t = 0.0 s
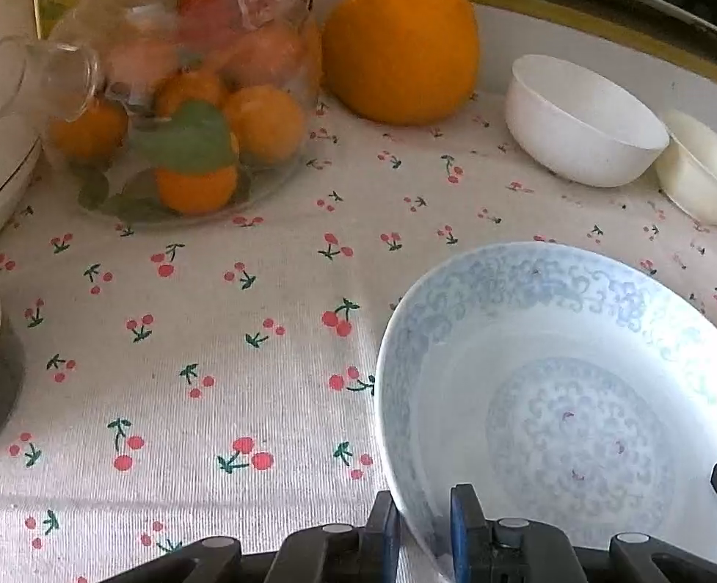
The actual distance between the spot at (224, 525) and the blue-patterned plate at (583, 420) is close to 0.137 m.
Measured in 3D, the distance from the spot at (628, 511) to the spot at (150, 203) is 0.232 m.
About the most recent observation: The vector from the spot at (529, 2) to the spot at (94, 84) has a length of 0.318 m.
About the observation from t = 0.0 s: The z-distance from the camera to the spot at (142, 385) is 0.181 m.
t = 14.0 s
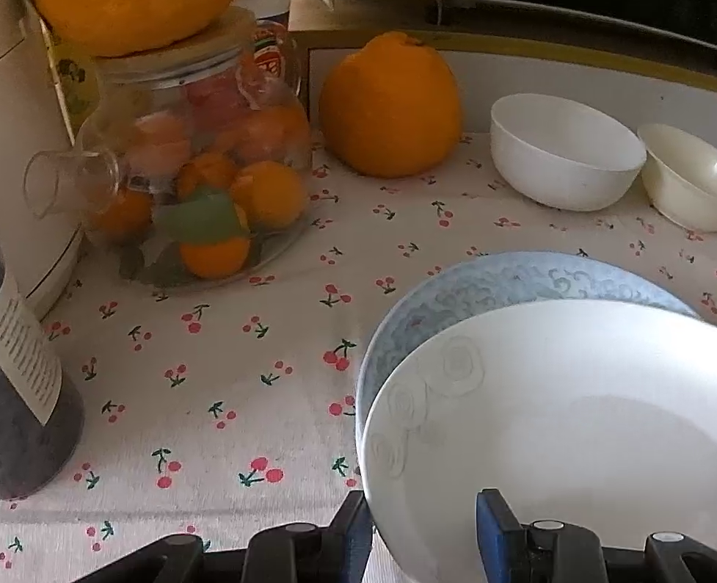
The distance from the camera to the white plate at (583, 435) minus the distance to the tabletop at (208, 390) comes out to -0.052 m.
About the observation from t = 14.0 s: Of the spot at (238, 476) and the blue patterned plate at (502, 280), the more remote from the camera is the blue patterned plate at (502, 280).
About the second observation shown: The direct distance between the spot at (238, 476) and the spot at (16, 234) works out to 0.155 m.
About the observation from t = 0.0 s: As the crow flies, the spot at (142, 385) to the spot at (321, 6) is 0.295 m.
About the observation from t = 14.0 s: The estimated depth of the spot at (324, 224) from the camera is 0.323 m.
